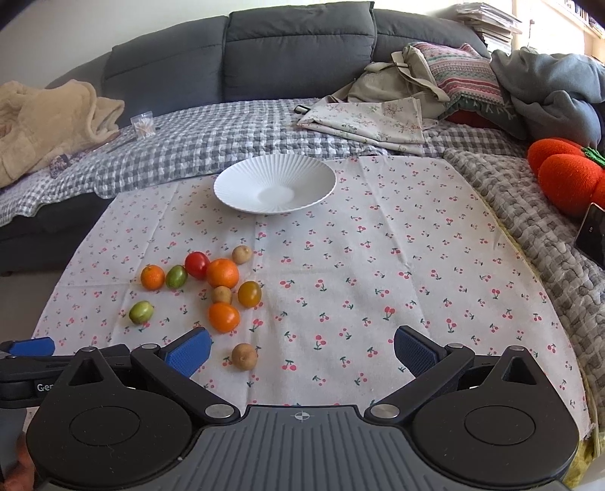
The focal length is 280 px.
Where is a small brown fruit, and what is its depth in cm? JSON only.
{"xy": [244, 357], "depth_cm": 27.1}
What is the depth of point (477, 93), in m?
0.565
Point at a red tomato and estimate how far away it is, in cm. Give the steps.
Position in the image: (196, 263)
Opposite edges: (193, 276), (199, 251)
Span in pixels = √((199 − 193)² + (276 − 251)²) = 26 px
Physical span ≈ 3.6 cm
Depth = focal length × physical span / span in pixels = 280 × 3.6 / 26 = 38.8 cm
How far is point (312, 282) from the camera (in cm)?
36.2
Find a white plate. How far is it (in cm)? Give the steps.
Position in the image: (276, 183)
Opposite edges: (214, 191), (335, 176)
Span in pixels = √((335 − 214)² + (191 − 176)²) = 122 px
Physical span ≈ 21.6 cm
Depth = focal length × physical span / span in pixels = 280 × 21.6 / 122 = 49.6 cm
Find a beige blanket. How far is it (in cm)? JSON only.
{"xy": [87, 118], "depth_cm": 78.4}
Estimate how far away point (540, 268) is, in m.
0.315
